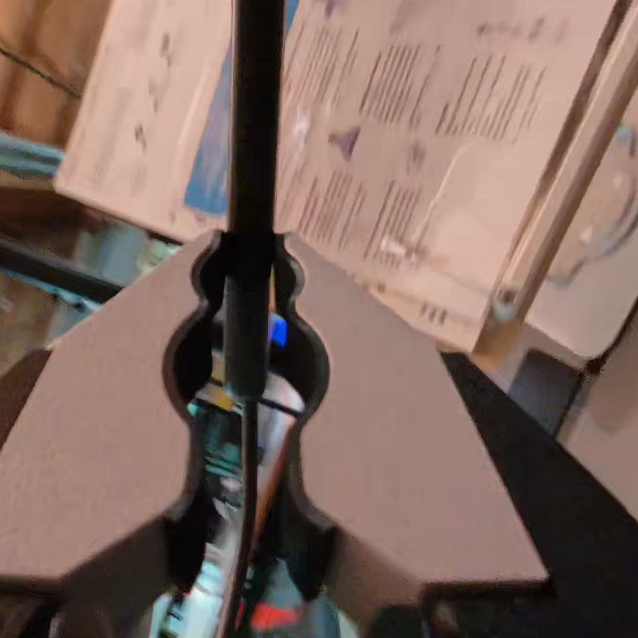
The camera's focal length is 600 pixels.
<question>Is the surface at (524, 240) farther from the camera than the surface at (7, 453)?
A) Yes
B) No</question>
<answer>A) Yes</answer>
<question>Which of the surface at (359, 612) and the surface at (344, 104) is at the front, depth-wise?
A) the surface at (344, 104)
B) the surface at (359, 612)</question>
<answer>B) the surface at (359, 612)</answer>
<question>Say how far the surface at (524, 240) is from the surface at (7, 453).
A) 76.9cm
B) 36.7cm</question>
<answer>B) 36.7cm</answer>
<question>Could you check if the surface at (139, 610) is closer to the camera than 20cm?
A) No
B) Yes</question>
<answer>B) Yes</answer>
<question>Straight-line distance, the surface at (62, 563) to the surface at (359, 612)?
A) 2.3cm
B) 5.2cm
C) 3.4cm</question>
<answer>C) 3.4cm</answer>
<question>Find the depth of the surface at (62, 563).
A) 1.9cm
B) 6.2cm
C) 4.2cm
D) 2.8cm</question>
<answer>B) 6.2cm</answer>
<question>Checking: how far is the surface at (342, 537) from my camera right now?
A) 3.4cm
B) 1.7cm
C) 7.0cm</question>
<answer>C) 7.0cm</answer>
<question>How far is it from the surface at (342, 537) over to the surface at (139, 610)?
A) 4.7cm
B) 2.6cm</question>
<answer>B) 2.6cm</answer>
